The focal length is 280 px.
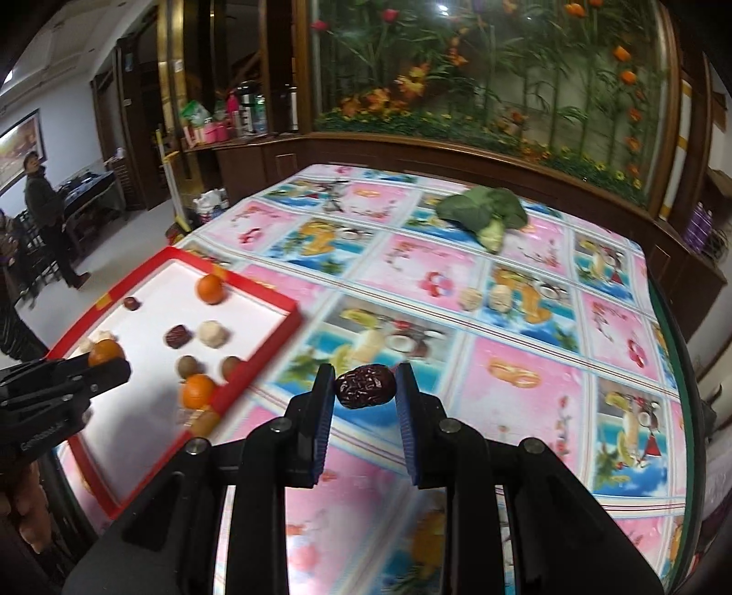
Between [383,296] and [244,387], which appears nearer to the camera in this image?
[244,387]

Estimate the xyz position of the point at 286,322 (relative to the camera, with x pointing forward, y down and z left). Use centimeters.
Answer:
(23.1, 1.7, 6.4)

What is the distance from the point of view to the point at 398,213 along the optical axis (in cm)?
43.2

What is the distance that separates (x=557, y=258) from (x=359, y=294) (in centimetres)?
30.3

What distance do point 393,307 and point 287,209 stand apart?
28.8 cm

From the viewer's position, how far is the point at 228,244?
374 mm

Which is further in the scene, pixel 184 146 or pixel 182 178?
pixel 182 178

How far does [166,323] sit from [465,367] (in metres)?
0.30

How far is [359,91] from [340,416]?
52.98 inches

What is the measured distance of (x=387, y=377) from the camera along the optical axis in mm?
113

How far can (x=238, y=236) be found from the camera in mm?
389

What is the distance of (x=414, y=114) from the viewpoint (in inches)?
40.01

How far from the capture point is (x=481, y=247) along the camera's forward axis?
359 millimetres

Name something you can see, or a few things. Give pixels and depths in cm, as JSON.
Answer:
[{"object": "table", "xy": [517, 394], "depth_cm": 19.6}, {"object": "date", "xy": [365, 392], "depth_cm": 10.9}]

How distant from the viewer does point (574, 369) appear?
0.681 ft

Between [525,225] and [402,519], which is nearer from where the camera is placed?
[402,519]

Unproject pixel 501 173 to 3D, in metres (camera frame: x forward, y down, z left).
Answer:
(0.932, -0.507, -0.547)

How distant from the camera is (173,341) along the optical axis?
0.22 metres
